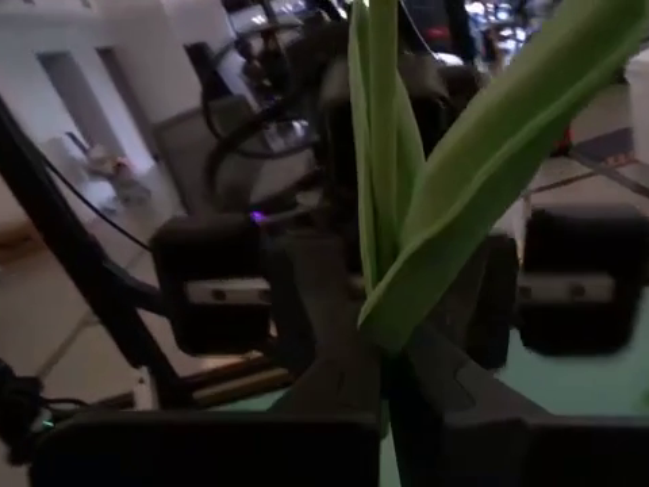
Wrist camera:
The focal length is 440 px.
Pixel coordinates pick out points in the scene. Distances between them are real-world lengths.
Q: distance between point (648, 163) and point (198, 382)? 9 ft
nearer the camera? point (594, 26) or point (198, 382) point (594, 26)
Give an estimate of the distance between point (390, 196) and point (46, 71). 20 ft
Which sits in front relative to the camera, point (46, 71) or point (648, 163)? point (648, 163)
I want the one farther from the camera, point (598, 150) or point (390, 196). point (598, 150)
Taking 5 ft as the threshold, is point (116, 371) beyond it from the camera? yep
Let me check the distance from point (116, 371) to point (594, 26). 9 ft
